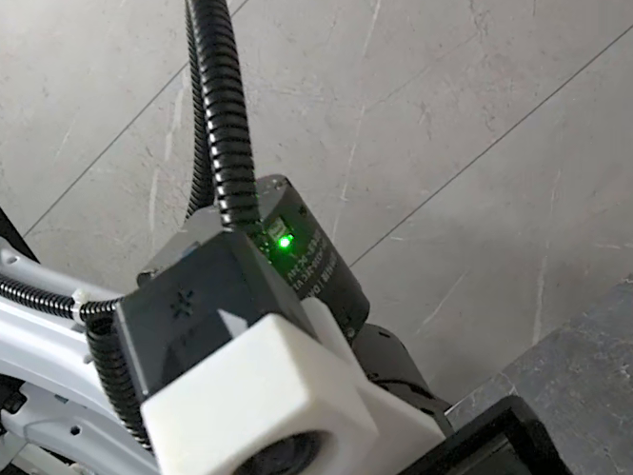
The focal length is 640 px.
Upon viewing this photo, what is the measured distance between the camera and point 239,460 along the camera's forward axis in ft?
0.349

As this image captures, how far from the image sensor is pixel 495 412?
0.169m

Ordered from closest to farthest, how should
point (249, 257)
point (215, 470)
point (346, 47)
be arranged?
point (215, 470), point (249, 257), point (346, 47)

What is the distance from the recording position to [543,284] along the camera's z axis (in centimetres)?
71.0

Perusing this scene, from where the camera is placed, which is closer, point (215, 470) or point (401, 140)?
point (215, 470)

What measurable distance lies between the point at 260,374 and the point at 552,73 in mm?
611

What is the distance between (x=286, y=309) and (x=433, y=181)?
1.934ft

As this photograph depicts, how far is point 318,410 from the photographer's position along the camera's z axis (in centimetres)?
10.6

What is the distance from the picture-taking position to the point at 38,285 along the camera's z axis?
1.251ft

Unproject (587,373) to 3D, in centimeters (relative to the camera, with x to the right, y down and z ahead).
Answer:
(25.5, 11.8, 55.6)

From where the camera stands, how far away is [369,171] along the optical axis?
0.694 metres

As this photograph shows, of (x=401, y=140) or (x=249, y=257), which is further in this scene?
(x=401, y=140)

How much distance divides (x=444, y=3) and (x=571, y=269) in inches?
11.79

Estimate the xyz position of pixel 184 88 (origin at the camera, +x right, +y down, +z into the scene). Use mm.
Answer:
(-118, -130, 691)

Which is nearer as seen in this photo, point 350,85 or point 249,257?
point 249,257

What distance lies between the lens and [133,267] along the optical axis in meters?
0.761

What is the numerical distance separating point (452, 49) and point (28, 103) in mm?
413

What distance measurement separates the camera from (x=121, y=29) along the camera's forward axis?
68.0 centimetres

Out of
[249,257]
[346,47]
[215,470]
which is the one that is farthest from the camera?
[346,47]

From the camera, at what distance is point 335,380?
114mm

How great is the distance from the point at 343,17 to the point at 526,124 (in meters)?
0.205

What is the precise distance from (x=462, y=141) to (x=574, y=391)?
0.269m

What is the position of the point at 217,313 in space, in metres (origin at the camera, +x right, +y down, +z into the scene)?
(-0.016, 0.013, 0.119)
